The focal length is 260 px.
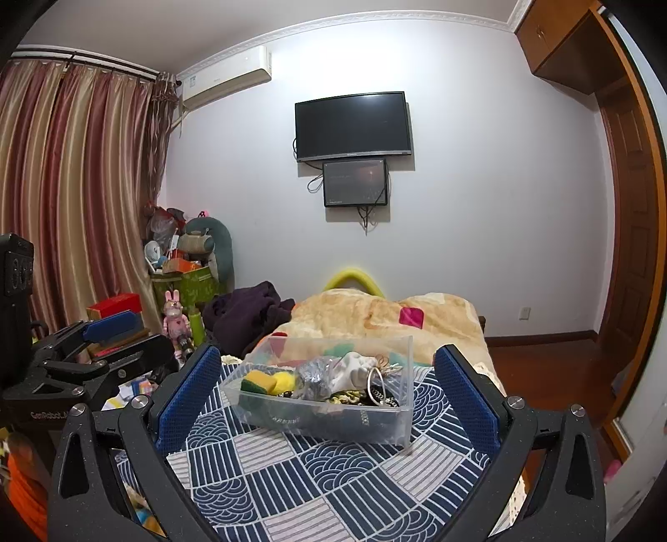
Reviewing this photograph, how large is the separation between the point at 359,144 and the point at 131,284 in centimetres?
182.3

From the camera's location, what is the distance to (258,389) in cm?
29.9

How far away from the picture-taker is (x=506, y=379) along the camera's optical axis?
118.6 cm

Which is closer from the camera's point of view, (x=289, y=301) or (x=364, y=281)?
(x=289, y=301)

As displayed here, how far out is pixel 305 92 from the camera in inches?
57.39

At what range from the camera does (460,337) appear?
0.730 meters

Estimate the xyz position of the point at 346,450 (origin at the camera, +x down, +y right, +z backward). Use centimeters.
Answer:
(21.3, 2.6, -26.5)

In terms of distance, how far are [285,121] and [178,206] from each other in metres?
1.169

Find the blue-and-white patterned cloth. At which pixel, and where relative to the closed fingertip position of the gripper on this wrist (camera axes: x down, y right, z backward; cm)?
(291, 471), offset (19.5, -4.2, -11.2)

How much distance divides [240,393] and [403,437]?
0.211m

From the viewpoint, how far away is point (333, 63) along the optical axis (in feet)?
4.432

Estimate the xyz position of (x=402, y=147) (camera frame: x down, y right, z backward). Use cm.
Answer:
(-76.9, 45.4, -135.1)

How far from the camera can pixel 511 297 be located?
1.432m

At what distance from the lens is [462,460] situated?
201 millimetres

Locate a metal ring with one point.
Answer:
(377, 390)

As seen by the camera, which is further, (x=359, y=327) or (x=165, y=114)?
(x=165, y=114)

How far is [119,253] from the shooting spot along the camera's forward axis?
1.391 metres

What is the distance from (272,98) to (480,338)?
1923mm

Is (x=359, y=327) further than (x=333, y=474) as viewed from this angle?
Yes
